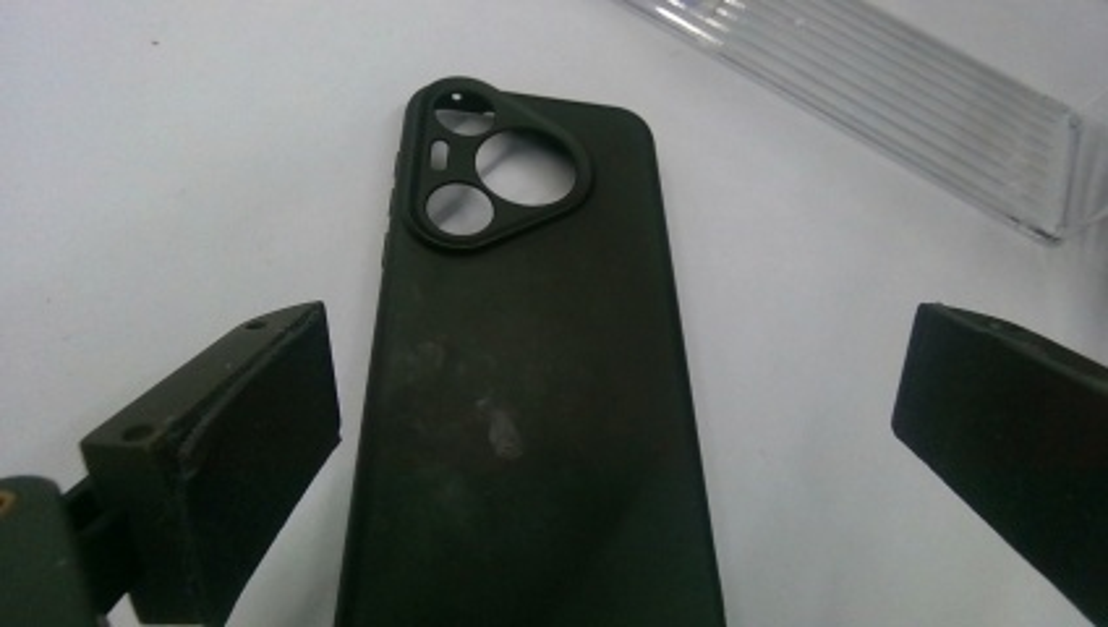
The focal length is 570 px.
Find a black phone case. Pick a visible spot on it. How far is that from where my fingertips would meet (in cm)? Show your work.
Where the fingertips would meet: at (604, 323), depth ≈ 11.2 cm
Black phone case: at (523, 393), depth ≈ 13.1 cm
Ahead = object depth − fingertip depth = 13.1 − 11.2 = 1.9 cm
Right of the fingertips ≈ -1.7 cm
Down from the fingertips ≈ 1.6 cm
Straight-line distance = √(ahead² + right² + down²) = √(1.9² + (-1.7)² + 1.6²) = 3.0 cm
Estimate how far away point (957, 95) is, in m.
0.24
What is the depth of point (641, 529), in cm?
12.2
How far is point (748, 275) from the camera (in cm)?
17.3
